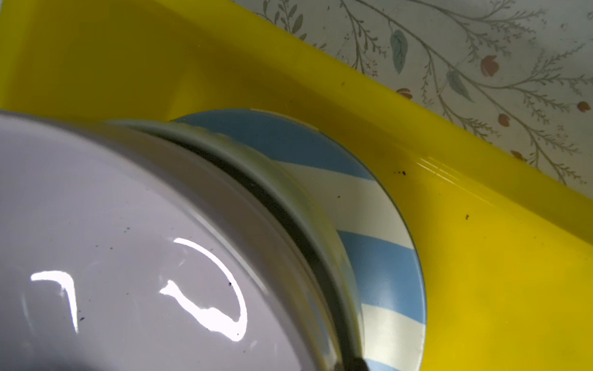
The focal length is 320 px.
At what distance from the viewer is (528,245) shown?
178 mm

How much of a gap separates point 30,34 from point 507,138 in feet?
0.76

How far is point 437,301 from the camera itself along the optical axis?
194 mm

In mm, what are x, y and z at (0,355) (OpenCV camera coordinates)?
(-100, 55, 123)

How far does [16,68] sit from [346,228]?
0.486ft

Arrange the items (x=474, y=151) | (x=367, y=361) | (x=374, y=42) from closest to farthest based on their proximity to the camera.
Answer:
(x=474, y=151) < (x=367, y=361) < (x=374, y=42)

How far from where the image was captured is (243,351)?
12.6 cm

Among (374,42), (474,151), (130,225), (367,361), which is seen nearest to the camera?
(474,151)

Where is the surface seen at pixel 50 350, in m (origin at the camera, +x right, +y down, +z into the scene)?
(-0.090, 0.058, 0.130)

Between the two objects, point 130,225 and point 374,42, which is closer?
point 130,225

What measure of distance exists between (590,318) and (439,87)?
16.2cm

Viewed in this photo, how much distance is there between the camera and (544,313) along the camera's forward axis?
179 mm

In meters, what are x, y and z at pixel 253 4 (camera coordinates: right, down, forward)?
(-0.026, -0.106, 0.210)

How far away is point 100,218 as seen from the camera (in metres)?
0.12

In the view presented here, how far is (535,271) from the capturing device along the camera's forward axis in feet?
0.58

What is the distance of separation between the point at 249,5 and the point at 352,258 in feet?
0.53

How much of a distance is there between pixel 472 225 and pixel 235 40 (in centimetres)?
16.2

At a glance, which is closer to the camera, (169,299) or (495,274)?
(169,299)

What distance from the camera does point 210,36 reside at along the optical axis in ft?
0.40

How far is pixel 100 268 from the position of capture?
126mm

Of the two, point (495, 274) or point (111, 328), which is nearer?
point (111, 328)

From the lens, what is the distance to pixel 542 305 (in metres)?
0.18
